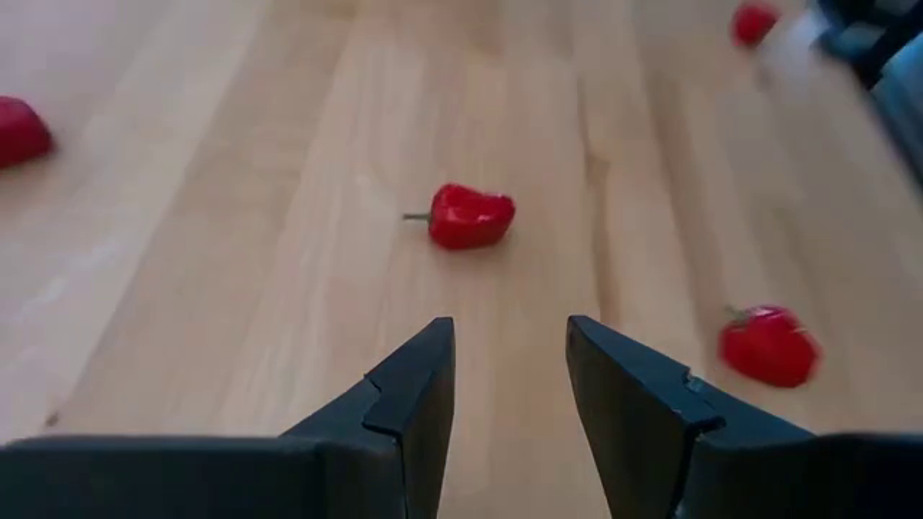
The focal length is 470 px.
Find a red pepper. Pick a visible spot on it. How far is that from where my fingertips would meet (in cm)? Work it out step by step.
Where the fingertips would meet: pixel (508, 346), depth ≈ 11.0 cm
Red pepper: pixel (469, 216), depth ≈ 19.3 cm
Forward = object depth − fingertip depth = 19.3 − 11.0 = 8.3 cm
Right of the fingertips ≈ -0.8 cm
Down from the fingertips ≈ -3.9 cm
Distance = √(forward² + right² + down²) = √(8.3² + (-0.8)² + (-3.9)²) = 9.2 cm
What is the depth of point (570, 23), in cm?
32.0
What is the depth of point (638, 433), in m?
0.072
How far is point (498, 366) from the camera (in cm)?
18.3
